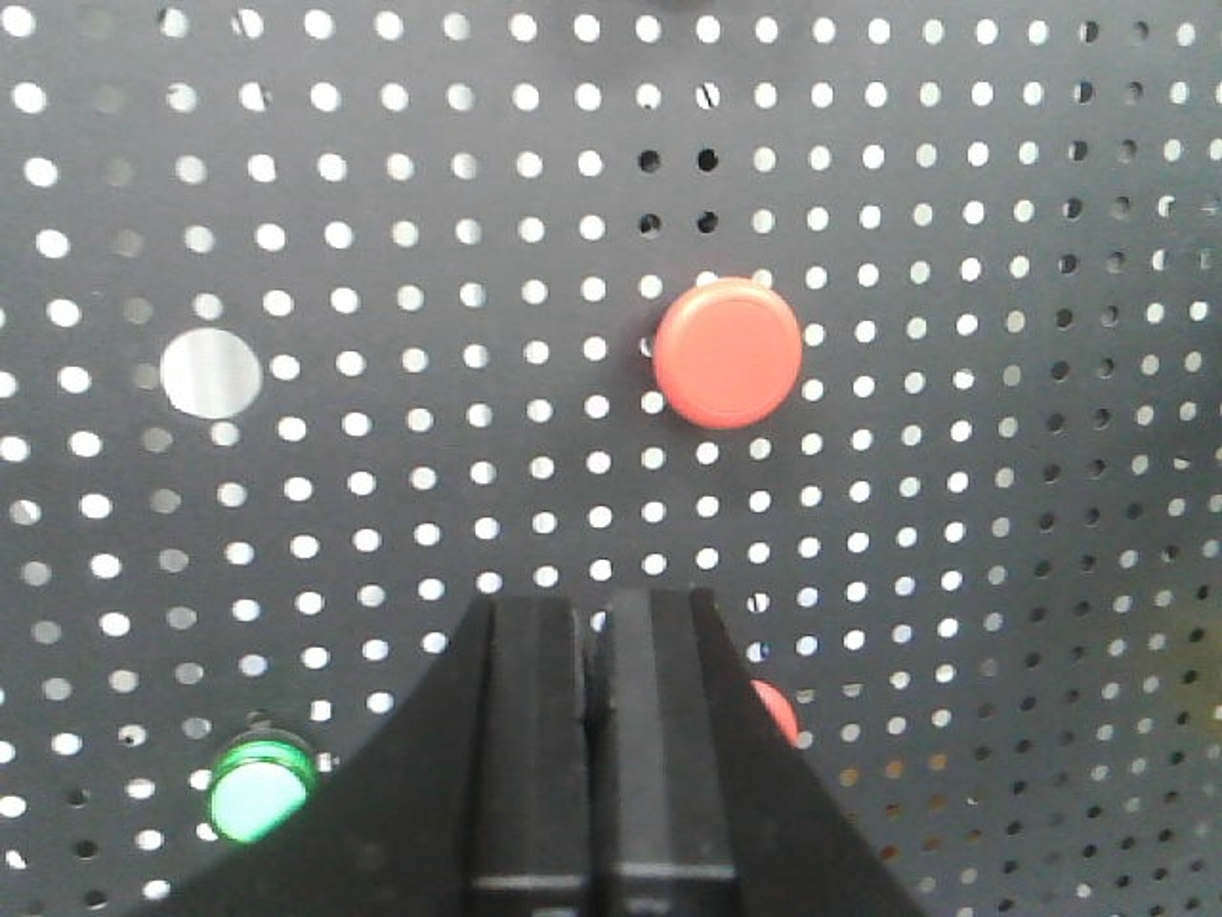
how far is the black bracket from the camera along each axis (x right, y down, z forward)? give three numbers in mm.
-3, 31, 82
